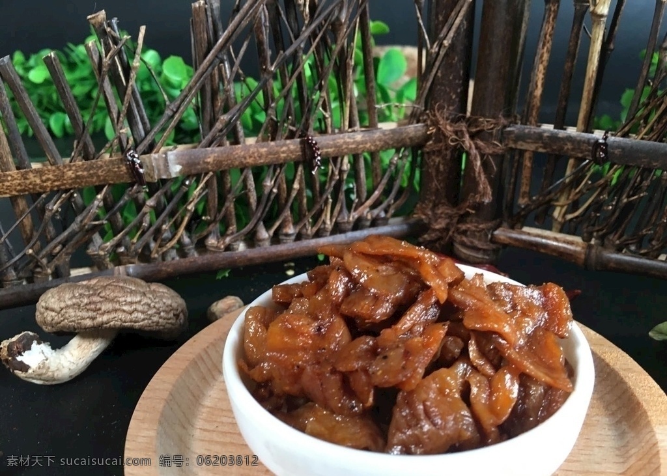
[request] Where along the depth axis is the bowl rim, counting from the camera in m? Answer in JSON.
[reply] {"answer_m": 0.238}
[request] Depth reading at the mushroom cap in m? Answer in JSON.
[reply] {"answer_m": 0.332}
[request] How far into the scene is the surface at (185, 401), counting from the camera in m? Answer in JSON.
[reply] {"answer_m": 0.303}
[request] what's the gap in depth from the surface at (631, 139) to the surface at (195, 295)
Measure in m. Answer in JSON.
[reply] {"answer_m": 0.064}
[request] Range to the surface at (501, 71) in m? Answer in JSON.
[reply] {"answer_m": 0.360}
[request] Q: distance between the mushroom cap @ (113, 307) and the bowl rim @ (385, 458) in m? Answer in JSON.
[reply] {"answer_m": 0.139}
